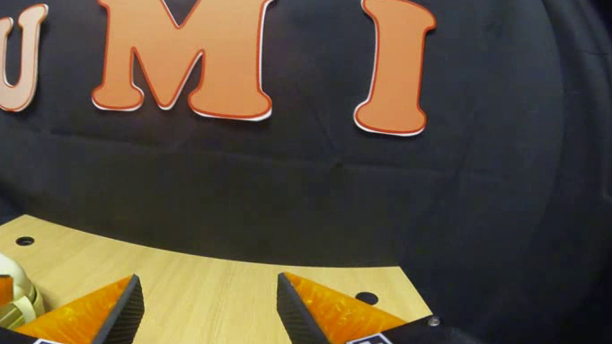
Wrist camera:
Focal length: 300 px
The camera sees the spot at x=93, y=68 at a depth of 16.8 in.
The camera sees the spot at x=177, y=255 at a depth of 24.3 in.
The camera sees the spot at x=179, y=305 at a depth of 18.1 in.
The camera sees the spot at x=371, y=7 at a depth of 18.1 in.
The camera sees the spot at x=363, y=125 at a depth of 20.9 in.
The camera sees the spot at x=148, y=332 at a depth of 14.5 in.
